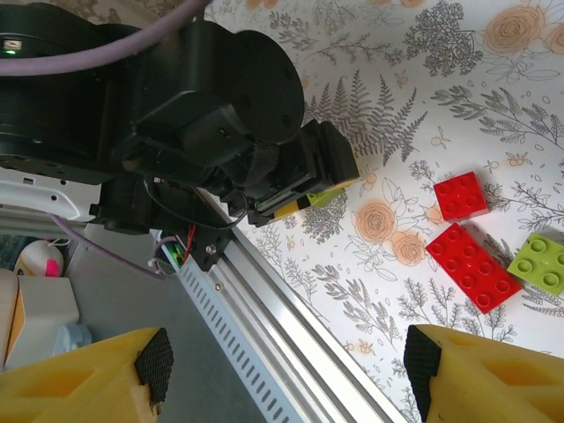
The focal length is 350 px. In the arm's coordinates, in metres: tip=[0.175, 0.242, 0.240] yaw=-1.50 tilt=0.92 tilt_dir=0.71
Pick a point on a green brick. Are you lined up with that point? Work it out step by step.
Green brick: pixel (539, 260)
Where the gripper would land if lowered vertically: (469, 311)
Gap right in the image ≈ 0.051 m
Gap up in the image ≈ 0.033 m
Image right, in the arm's axes = (cos(yaw), sin(yaw)) = (cos(-1.50), sin(-1.50)) = (0.071, -0.997)
Image up, in the arm's axes = (-sin(yaw), cos(yaw)) = (0.997, 0.071)
Move = gap right * image right + gap up * image up = 0.051 * (0.071, -0.997) + 0.033 * (0.997, 0.071) = (0.037, -0.049) m
Goal = tip + move = (0.175, 0.242) + (0.037, -0.049) = (0.212, 0.193) m
Distance to move = sqrt(0.037^2 + (-0.049)^2) = 0.061 m
Lined up (within 0.02 m)? 0.061 >= 0.02, so no
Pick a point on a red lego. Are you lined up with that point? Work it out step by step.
Red lego: pixel (488, 285)
Where the gripper would land if lowered vertically: (469, 311)
Gap right in the image ≈ 0.018 m
Gap up in the image ≈ 0.018 m
Image right, in the arm's axes = (cos(yaw), sin(yaw)) = (cos(-1.50), sin(-1.50)) = (0.071, -0.997)
Image up, in the arm's axes = (-sin(yaw), cos(yaw)) = (0.997, 0.071)
Move = gap right * image right + gap up * image up = 0.018 * (0.071, -0.997) + 0.018 * (0.997, 0.071) = (0.019, -0.017) m
Goal = tip + move = (0.175, 0.242) + (0.019, -0.017) = (0.194, 0.225) m
Distance to move = sqrt(0.019^2 + (-0.017)^2) = 0.025 m
Lined up (within 0.02 m)? 0.025 >= 0.02, so no
